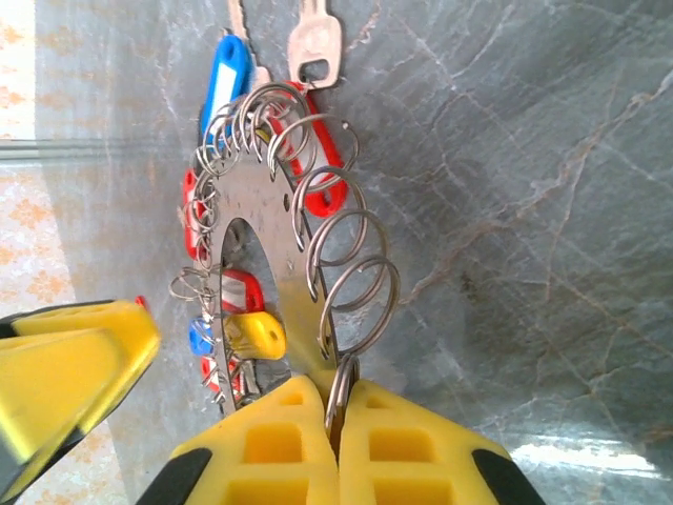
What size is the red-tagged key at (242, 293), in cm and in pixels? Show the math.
True span ≈ 1.9 cm
Edge pixels: (242, 270), (242, 312)
Span in the image = 312 − 270 = 42 px
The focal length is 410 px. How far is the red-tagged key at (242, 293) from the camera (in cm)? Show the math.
Distance from the camera = focal length × true span / span in the image = 410 × 1.9 / 42 = 18.5 cm
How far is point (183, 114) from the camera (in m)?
0.21
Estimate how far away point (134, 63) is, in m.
0.26
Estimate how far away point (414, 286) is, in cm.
11.5
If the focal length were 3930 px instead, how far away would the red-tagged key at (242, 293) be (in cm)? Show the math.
Distance from the camera = focal length × true span / span in the image = 3930 × 1.9 / 42 = 177.8 cm
